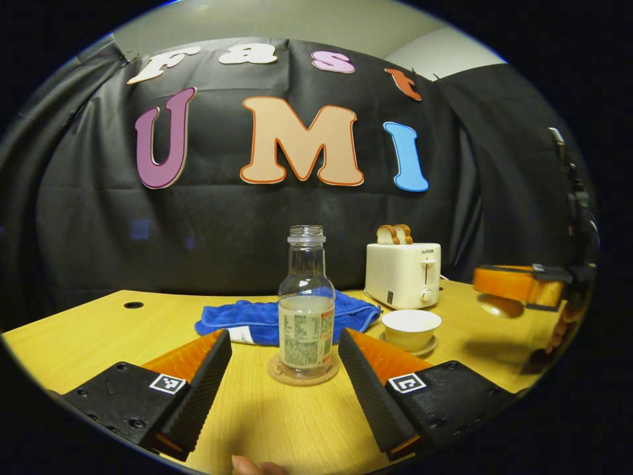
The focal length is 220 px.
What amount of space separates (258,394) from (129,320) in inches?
13.00

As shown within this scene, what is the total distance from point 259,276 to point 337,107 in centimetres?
66.7

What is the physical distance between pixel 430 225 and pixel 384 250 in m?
0.303

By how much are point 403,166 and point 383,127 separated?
0.568 feet

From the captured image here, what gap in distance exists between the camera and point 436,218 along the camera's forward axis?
662 mm

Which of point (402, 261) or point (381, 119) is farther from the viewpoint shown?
point (381, 119)

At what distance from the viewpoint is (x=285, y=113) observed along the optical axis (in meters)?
0.535

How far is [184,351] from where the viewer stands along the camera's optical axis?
0.091 meters

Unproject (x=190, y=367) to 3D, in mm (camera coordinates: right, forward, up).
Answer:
(-64, 77, -80)

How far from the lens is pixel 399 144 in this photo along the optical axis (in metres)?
0.631

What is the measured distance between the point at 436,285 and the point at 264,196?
0.505 m

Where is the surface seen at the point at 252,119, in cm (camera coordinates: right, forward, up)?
(-17.3, 51.2, 40.2)

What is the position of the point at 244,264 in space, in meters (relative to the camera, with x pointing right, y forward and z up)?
(-0.193, 0.539, -0.084)

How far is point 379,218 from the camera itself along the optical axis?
63.9cm

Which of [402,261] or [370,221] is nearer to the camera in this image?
[402,261]

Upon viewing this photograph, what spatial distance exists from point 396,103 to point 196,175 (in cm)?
79.7

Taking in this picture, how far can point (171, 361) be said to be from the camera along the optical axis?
0.077m

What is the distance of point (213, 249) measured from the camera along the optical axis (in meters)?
0.514

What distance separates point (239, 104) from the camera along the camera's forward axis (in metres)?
0.499

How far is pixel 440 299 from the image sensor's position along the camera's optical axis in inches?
18.95

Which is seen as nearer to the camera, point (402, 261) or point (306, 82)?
point (402, 261)
